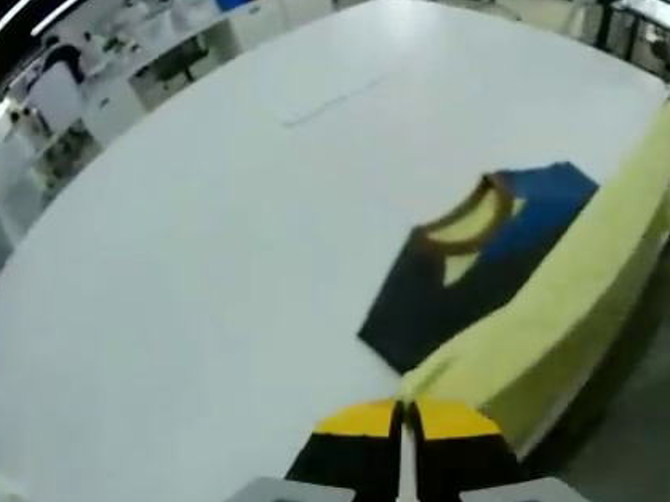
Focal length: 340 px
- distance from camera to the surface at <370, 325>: 31.9 cm.
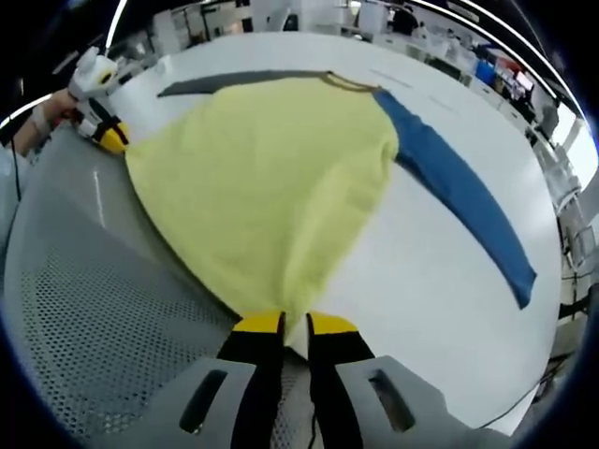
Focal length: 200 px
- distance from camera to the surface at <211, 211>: 18.4 cm.
